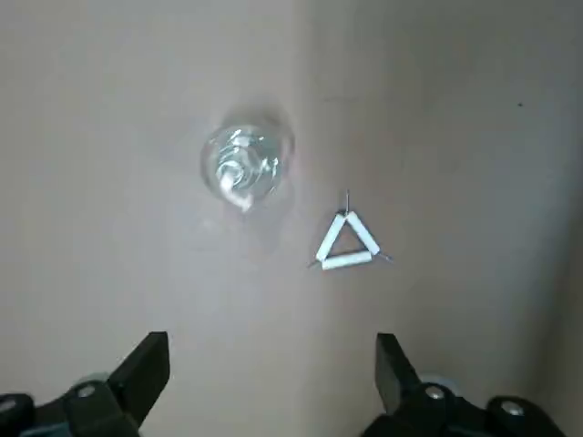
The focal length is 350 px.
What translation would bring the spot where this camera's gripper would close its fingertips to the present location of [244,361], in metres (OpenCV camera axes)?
(-0.053, 0.125, 0.292)

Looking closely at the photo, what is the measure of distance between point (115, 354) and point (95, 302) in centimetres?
7.6

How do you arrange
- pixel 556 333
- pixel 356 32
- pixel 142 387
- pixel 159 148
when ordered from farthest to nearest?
pixel 556 333, pixel 159 148, pixel 356 32, pixel 142 387

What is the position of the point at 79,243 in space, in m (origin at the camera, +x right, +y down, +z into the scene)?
(-0.248, 0.023, 0.408)

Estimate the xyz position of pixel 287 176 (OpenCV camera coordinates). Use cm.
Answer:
(-0.6, -5.1, 37.9)

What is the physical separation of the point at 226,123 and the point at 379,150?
16.1cm

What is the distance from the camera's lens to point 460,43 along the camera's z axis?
33.5 centimetres

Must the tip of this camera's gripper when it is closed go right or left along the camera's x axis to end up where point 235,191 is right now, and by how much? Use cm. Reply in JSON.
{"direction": "left", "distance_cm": 5.4}

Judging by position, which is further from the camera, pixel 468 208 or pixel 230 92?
pixel 468 208

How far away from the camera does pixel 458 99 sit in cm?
35.0

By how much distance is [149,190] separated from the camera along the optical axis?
1.269 ft

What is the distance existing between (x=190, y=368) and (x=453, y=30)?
0.48 metres

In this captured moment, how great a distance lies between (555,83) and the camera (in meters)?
0.34

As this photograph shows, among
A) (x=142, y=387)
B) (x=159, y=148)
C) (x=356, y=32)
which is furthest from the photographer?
(x=159, y=148)

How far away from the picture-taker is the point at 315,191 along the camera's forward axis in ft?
1.25

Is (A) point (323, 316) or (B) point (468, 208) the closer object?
(B) point (468, 208)

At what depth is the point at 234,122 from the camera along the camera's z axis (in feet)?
1.19

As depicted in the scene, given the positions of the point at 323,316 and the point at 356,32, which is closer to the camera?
the point at 356,32

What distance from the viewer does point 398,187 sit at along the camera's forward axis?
0.38 meters

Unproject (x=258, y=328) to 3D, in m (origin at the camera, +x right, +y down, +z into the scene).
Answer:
(-0.043, 0.128, 0.433)

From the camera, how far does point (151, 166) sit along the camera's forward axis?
1.243ft

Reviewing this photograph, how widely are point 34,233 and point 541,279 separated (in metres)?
0.59

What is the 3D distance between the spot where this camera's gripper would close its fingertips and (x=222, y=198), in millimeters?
253

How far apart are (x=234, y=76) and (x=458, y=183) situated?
0.844 ft

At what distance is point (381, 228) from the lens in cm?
39.1

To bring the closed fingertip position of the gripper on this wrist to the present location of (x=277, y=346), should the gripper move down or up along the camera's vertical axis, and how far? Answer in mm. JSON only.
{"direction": "down", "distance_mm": 102}

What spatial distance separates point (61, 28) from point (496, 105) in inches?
17.16
